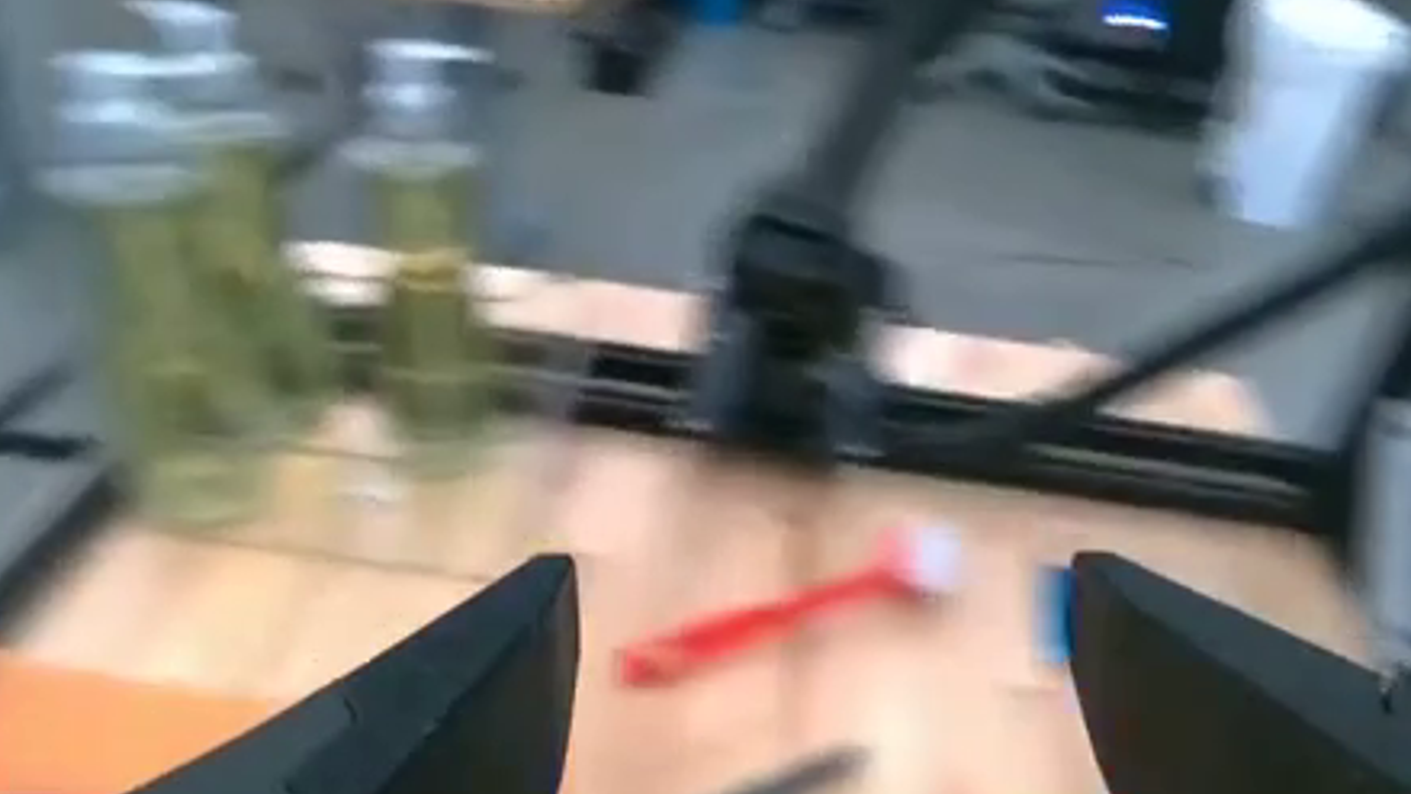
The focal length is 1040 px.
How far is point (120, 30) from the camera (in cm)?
314.8
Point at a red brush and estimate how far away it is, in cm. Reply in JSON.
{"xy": [911, 573], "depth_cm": 57.4}
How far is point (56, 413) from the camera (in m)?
1.92
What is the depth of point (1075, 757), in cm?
51.7
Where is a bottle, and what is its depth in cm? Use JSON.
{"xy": [120, 175], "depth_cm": 47.5}
